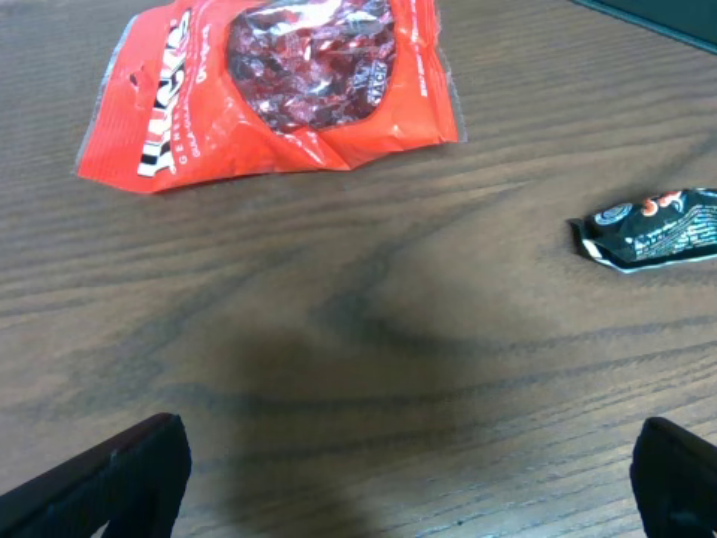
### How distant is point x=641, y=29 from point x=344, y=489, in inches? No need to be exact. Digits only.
11

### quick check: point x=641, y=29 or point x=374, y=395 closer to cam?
point x=374, y=395

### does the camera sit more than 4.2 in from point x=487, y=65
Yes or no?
Yes.

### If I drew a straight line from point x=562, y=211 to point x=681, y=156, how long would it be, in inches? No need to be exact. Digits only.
3

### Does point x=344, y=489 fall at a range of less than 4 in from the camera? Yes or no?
No.

